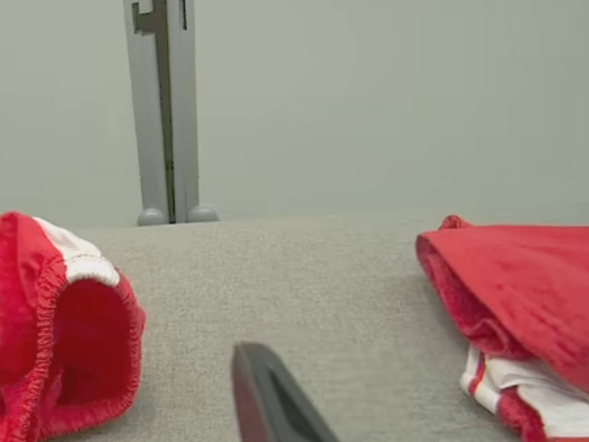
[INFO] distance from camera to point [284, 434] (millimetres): 89
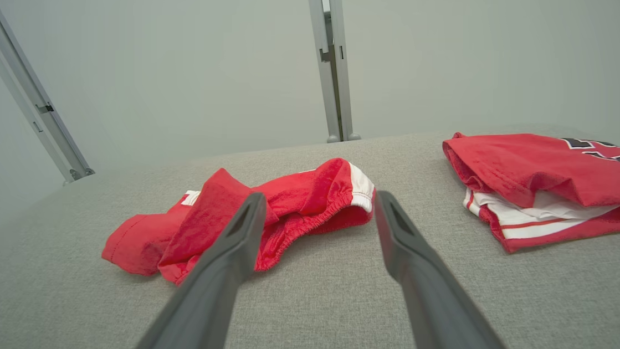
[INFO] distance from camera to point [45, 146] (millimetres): 885
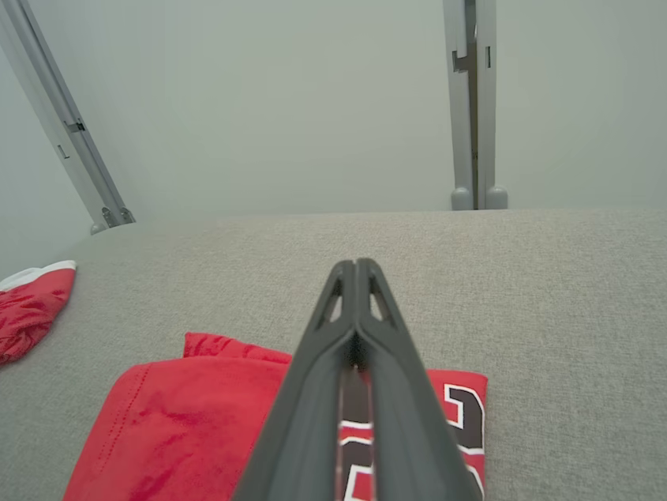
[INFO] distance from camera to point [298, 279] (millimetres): 383
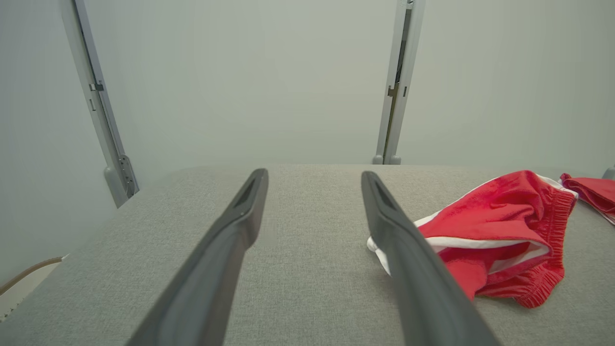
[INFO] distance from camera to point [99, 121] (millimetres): 722
